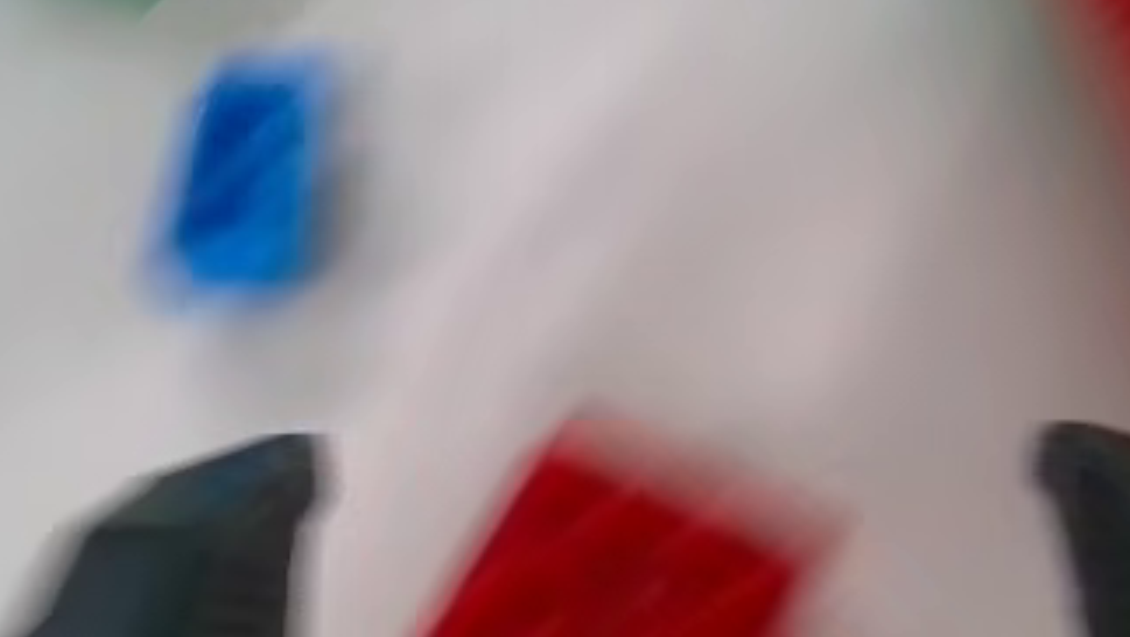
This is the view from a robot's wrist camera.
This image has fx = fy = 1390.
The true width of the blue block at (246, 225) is 0.8in.
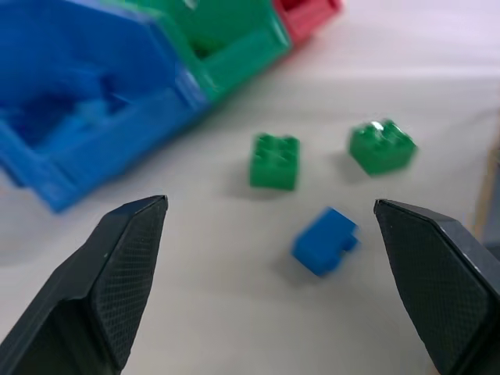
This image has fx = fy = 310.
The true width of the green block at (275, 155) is 1.2in.
